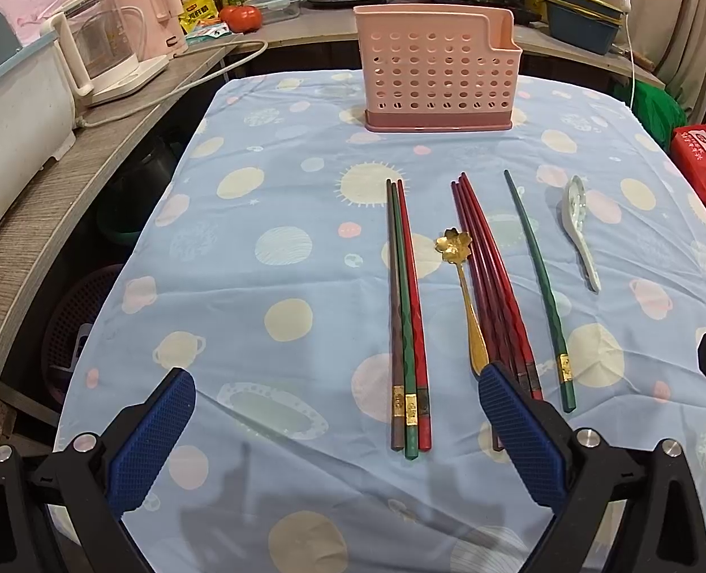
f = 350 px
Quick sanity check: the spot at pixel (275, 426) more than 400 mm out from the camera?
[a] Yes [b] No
b
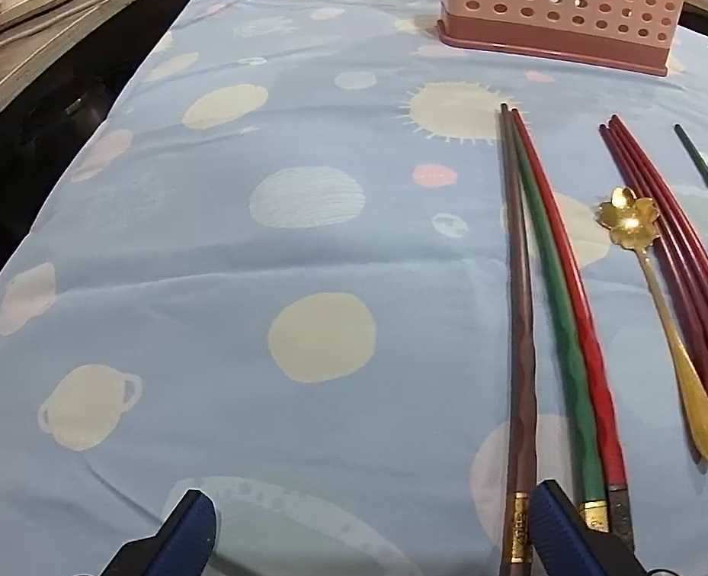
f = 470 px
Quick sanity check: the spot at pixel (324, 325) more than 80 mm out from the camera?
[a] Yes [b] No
a
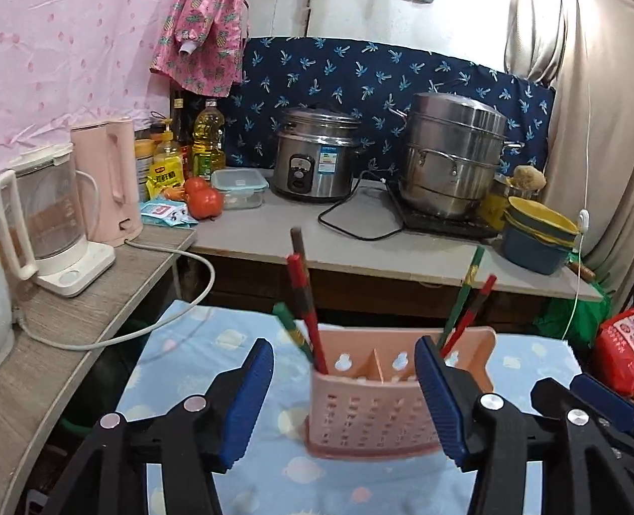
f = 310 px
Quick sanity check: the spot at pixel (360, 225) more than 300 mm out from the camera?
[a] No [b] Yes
b
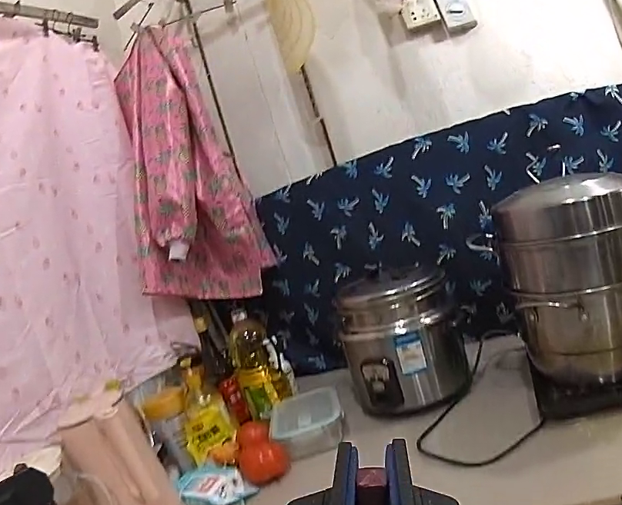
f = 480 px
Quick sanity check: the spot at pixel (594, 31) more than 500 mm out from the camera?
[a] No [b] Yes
b
